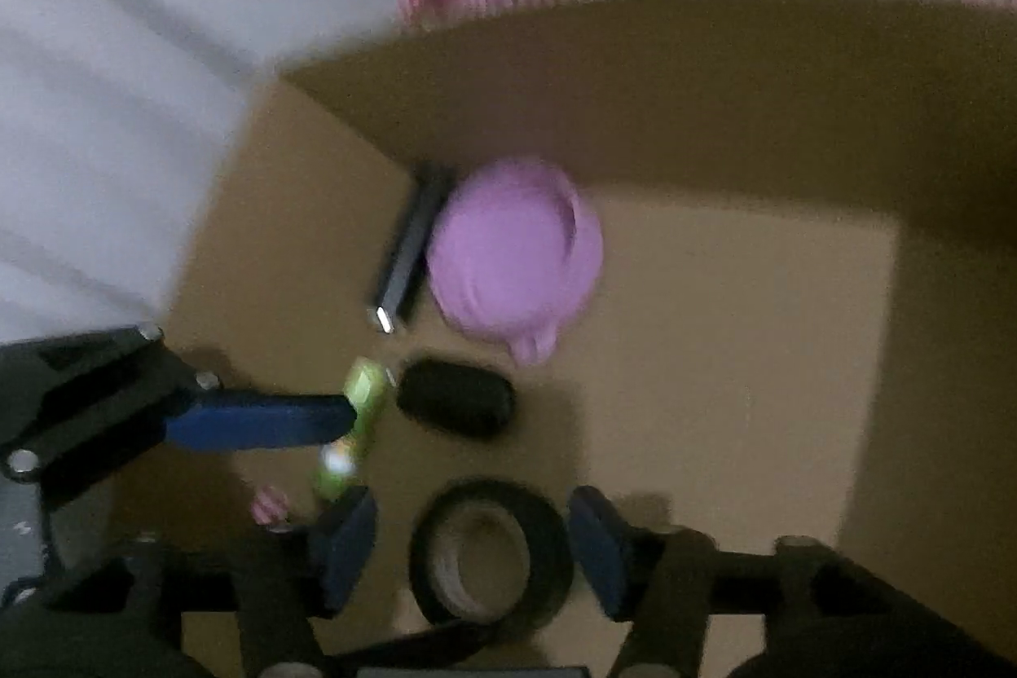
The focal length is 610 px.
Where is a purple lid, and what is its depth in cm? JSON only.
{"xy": [517, 240], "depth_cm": 27.9}
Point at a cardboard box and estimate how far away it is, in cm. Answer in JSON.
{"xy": [848, 321], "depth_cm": 19.8}
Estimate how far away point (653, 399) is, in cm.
23.6
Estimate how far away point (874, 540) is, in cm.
17.2
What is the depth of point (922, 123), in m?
0.136
